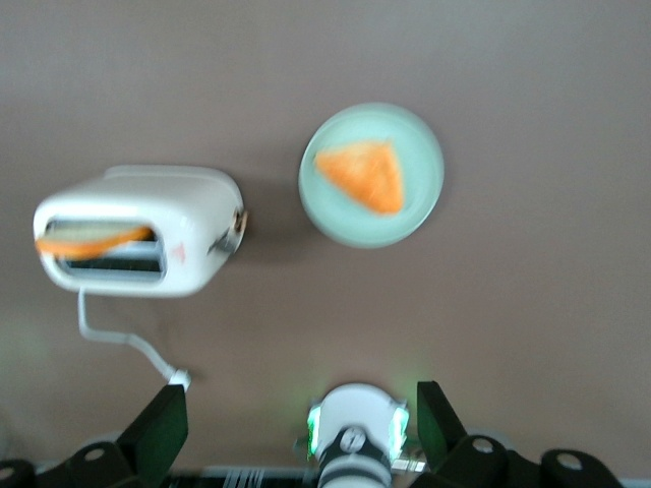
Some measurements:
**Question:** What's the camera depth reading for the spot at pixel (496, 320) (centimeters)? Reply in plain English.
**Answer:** The depth is 65.0 cm.

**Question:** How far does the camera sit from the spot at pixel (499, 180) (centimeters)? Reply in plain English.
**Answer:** About 55.9 cm from the camera.

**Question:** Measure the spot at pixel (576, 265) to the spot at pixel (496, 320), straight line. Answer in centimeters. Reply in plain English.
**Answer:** It's about 14.8 cm.

